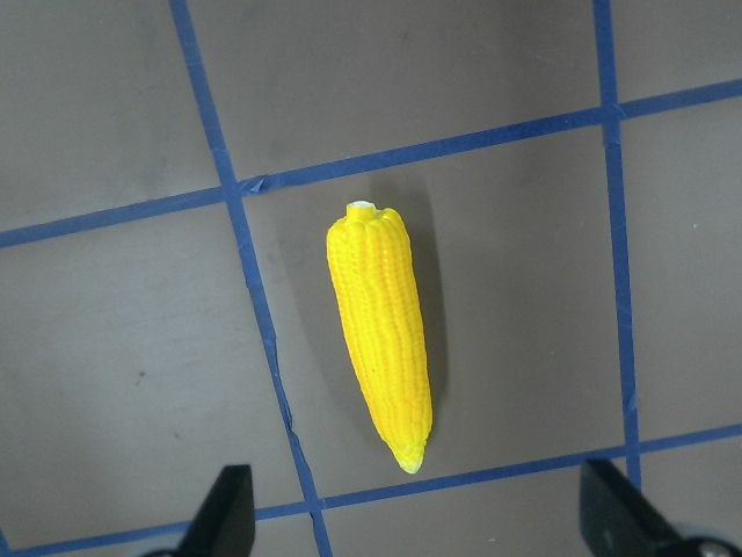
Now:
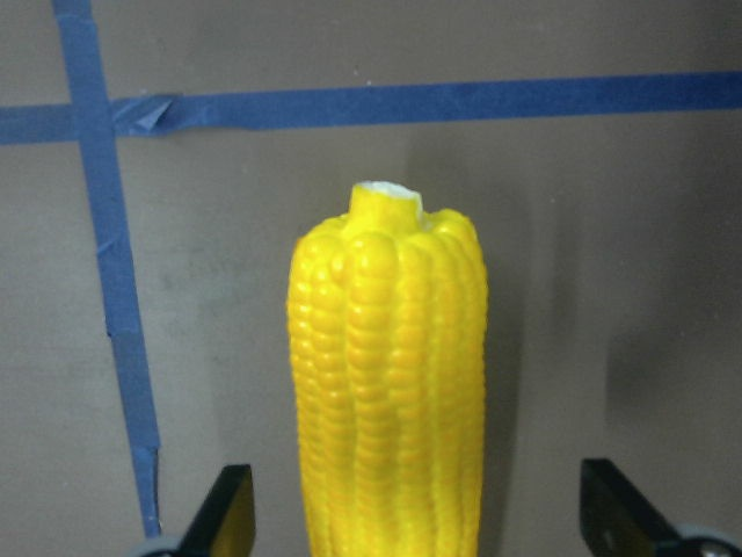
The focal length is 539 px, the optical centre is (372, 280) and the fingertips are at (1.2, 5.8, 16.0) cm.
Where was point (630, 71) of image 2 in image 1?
[462, 133]
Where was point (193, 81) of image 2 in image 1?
[272, 168]
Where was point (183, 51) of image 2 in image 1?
[267, 156]
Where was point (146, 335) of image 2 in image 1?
[264, 284]
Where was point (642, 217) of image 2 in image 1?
[481, 195]
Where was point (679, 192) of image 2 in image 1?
[497, 181]
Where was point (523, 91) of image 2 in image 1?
[416, 149]
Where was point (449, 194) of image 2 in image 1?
[390, 200]
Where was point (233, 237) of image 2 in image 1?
[298, 233]
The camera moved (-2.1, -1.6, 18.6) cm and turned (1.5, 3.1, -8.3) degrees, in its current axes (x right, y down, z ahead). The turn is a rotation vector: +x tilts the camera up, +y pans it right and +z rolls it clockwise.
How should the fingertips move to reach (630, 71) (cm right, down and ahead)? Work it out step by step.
In image 1: (462, 133)
Lens distortion: small
Corrected for the turn = (462, 133) rotated by (-1.5, -3.1, 8.3) degrees = (451, 161)
Parallax in x = 451 - 630 = -179 px
Pixels from centre = 451 - 372 = 79 px
Depth = (focal length * move right - pixels from centre * move ahead) / parallax = (539 * (-2.1) - 79 * 18.6) / (-179) = (-1131.9 - 1469.4) / (-179) = -2601.3 / (-179) = 14.5 cm
Right of the camera = (x - centre x) * depth / focal length = (630 - 372) * 14.5 / 539 = 6.9 cm
Down from the camera = (y - centre y) * depth / focal length = (71 - 280) * 14.5 / 539 = -5.6 cm
From the fingertips = (right, down, depth) - fingertips = (6.9, -5.6, 14.5) - (1.2, 5.8, 16.0) = (5.7, -11.4, -1.5) cm
Between the fingers? no
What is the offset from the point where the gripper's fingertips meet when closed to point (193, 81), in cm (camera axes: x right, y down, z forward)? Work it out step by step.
In image 1: (272, 168)
Lens distortion: small
Corrected for the turn = (272, 168) rotated by (-1.5, -3.1, 8.3) degrees = (259, 166)
Parallax in y = 166 - 81 = 85 px
Pixels from centre = 166 - 280 = -114 px
Depth = (focal length * move down - pixels from centre * move ahead) / parallax = (539 * (-1.6) - (-114) * 18.6) / 85 = (-862.4 - (-2120.4)) / 85 = 1258 / 85 = 14.8 cm
Right of the camera = (x - centre x) * depth / focal length = (193 - 372) * 14.8 / 539 = -4.9 cm
Down from the camera = (y - centre y) * depth / focal length = (81 - 280) * 14.8 / 539 = -5.5 cm
From the fingertips = (right, down, depth) - fingertips = (-4.9, -5.5, 14.8) - (1.2, 5.8, 16.0) = (-6.1, -11.3, -1.2) cm
Between the fingers? no
